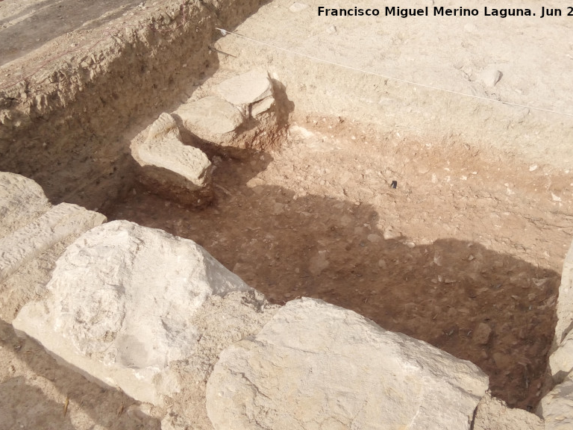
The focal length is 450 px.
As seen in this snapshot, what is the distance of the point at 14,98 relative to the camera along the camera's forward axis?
3857 mm

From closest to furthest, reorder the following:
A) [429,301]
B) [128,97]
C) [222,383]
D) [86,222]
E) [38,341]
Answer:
[222,383]
[38,341]
[86,222]
[429,301]
[128,97]

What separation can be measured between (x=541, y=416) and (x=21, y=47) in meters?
5.69

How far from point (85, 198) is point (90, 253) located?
201cm

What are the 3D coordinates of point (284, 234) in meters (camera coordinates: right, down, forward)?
(-0.02, 0.19, 4.44)

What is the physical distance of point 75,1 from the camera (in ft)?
19.1

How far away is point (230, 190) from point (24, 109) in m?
1.99

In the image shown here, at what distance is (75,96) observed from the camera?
4216 mm

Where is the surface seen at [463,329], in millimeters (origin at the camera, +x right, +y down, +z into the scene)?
(1380, 891, 3485)

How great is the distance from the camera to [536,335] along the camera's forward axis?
3.30 metres

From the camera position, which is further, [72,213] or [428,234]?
[428,234]

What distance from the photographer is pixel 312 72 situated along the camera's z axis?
16.4ft

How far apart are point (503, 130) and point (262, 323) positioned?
3.23 meters

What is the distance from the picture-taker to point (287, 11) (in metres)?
5.77

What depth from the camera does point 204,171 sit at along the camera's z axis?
431 centimetres

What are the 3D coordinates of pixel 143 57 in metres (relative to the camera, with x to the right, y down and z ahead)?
(-1.47, -1.62, 4.71)

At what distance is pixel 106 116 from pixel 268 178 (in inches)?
68.2

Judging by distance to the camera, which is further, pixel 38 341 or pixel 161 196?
pixel 161 196

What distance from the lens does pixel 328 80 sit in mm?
4922

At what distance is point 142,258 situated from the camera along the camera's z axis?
2.63 metres

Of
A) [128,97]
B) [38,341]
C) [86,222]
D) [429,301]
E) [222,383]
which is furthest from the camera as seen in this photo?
[128,97]

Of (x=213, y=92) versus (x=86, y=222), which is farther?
(x=213, y=92)

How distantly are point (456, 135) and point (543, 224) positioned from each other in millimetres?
1174
